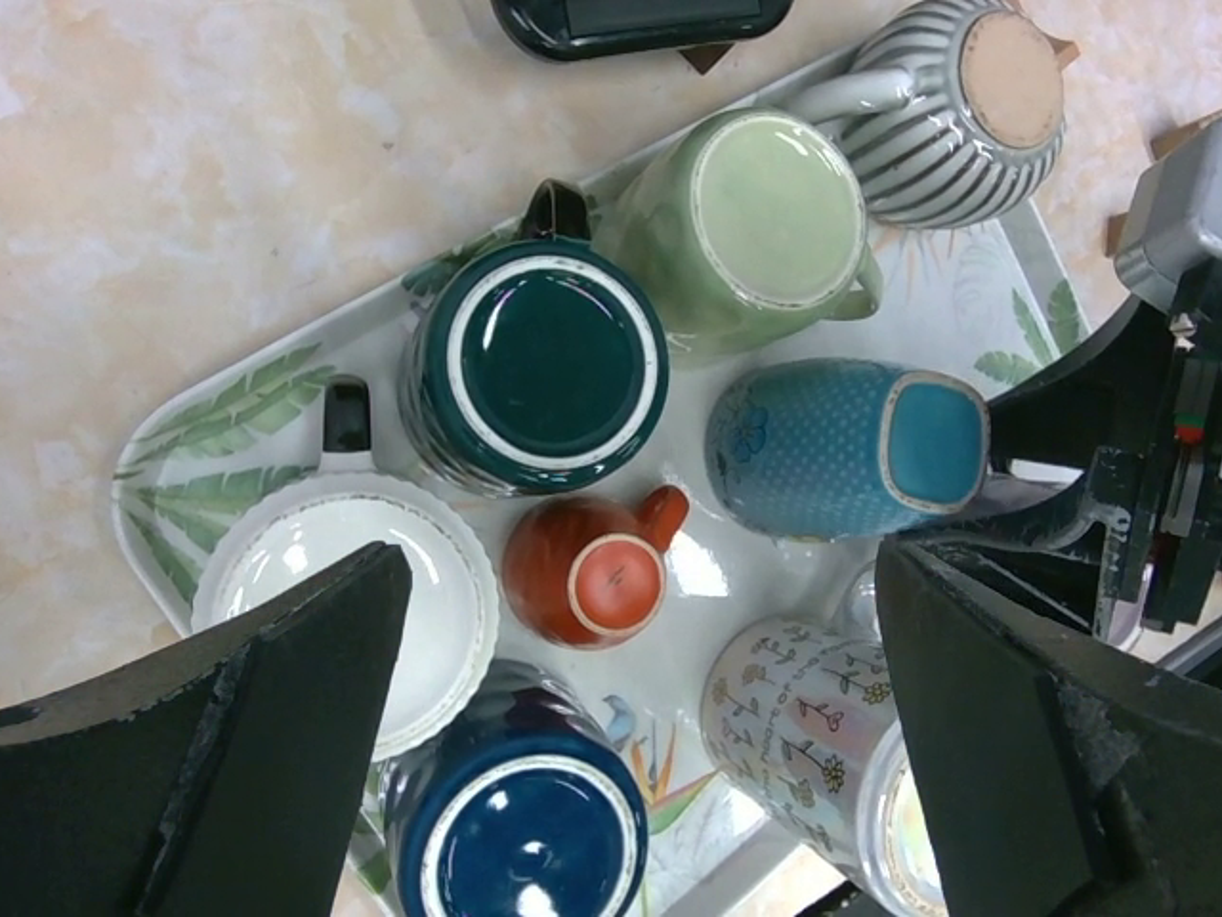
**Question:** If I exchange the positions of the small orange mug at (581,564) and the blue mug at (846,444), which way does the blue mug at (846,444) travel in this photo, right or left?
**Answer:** left

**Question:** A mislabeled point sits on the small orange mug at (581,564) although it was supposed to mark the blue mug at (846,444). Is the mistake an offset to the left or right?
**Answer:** left

